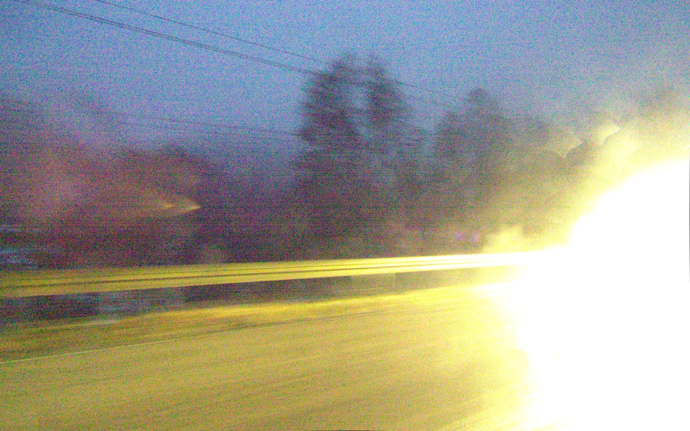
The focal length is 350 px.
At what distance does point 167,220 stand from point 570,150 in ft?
127

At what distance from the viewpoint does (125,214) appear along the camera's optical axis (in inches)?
887

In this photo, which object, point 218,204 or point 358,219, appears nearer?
point 218,204

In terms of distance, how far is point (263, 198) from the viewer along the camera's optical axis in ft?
256

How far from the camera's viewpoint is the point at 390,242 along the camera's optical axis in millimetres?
30858

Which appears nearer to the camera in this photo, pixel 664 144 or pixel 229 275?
pixel 229 275

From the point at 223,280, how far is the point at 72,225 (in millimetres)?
18970

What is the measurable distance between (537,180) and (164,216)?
36280mm

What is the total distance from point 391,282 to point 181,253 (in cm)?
1498

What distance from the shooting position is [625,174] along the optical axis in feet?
150

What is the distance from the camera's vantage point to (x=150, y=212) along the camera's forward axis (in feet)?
71.6

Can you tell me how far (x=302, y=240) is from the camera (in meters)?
27.1

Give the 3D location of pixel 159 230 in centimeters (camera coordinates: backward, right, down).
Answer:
(-2015, -1072, 67)

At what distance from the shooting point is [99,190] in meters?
18.7

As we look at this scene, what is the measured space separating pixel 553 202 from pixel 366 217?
73.9 feet

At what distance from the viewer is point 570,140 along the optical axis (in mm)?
36967

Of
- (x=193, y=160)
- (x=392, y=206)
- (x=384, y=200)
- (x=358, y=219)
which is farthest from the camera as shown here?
(x=193, y=160)

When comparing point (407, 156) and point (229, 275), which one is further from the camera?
point (407, 156)

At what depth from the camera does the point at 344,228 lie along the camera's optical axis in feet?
93.7

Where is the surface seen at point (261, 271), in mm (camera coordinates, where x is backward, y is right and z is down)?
(-5892, -1431, 852)

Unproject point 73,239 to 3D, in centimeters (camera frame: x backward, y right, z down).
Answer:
(-1825, -1413, 104)

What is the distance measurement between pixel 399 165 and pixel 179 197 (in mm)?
16711

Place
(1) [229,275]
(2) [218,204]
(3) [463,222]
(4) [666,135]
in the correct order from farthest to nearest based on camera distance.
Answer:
(4) [666,135] > (3) [463,222] > (2) [218,204] > (1) [229,275]
